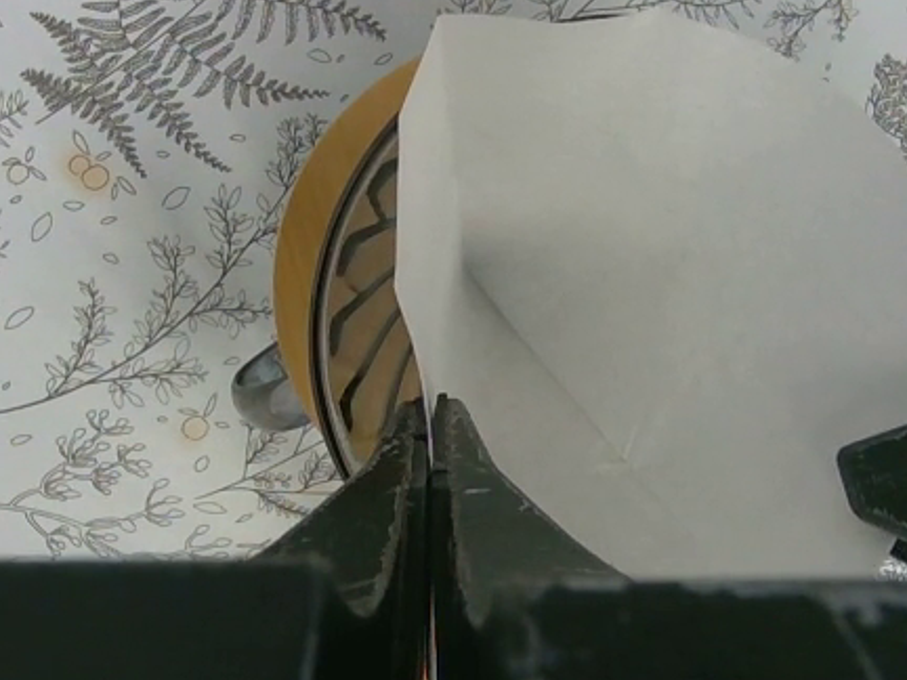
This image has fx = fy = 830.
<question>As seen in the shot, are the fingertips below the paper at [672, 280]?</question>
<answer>Yes.</answer>
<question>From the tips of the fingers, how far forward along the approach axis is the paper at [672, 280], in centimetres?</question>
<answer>The paper at [672, 280]: 2.5 cm.</answer>
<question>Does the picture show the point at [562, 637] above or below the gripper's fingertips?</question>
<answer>The point at [562, 637] appears below the gripper's fingertips in the picture.</answer>
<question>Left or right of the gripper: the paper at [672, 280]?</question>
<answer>Right!</answer>
